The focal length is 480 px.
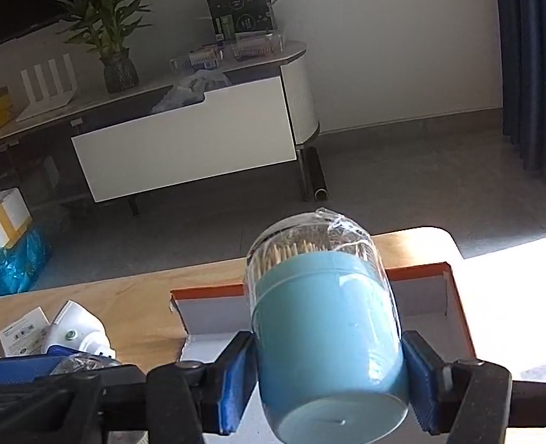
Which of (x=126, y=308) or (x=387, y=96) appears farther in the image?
(x=387, y=96)

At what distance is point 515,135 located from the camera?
141.5 centimetres

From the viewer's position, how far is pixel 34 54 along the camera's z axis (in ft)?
4.97

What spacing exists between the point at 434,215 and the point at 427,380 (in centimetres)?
117.8

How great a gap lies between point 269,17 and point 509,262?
1.01 m

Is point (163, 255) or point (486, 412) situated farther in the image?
point (163, 255)

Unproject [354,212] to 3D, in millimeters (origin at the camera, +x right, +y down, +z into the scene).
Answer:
(226, -28, 1322)

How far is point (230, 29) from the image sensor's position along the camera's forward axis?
4.752 feet

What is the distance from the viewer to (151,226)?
1513 mm

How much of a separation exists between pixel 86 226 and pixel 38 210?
198mm

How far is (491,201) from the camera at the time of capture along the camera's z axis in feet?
3.96

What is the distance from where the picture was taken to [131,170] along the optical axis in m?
1.27

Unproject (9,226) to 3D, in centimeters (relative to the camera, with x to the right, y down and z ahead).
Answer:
(-81.4, 1.0, 131.3)

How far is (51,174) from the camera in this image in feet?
5.32

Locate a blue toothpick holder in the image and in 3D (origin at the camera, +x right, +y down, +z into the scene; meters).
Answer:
(332, 348), at (0.014, 0.030, 0.110)

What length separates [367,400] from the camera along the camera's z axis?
0.10 metres

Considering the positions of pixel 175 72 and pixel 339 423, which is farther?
pixel 175 72

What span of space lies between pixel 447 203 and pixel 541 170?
32.9 centimetres
